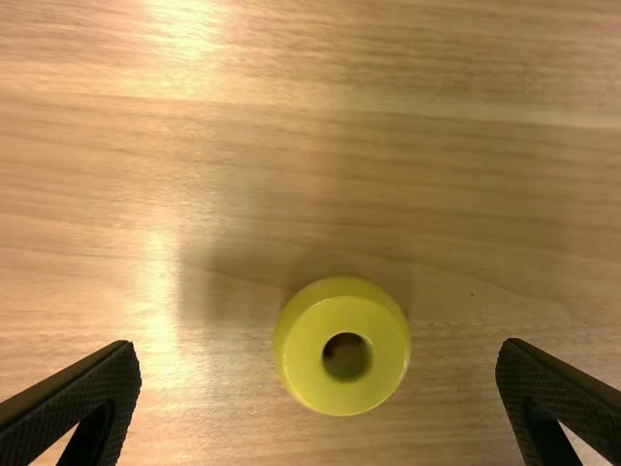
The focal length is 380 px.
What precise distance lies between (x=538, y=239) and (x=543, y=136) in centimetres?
3.9

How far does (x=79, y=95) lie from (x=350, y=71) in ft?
0.306

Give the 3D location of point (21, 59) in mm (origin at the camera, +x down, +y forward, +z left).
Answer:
(-57, 124, 97)

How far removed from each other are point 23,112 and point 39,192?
27 mm

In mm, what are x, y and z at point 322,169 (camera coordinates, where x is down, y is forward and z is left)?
(-22, 137, -3)

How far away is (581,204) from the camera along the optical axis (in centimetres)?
14.7

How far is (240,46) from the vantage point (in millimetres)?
130

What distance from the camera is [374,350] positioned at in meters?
0.125

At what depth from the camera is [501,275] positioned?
0.483 feet

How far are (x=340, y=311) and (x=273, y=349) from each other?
0.028 m

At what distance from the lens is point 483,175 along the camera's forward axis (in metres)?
0.142

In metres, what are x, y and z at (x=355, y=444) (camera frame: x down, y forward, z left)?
(0.085, 0.151, -0.017)

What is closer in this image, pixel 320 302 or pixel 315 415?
pixel 320 302

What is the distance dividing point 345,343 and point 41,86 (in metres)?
0.136

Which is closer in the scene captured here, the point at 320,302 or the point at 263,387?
the point at 320,302

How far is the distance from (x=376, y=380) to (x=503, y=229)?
2.93 inches

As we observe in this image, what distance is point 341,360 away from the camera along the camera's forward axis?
13.3 centimetres

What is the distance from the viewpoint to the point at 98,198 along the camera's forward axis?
132mm

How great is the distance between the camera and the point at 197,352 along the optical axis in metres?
0.141

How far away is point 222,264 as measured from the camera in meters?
0.138
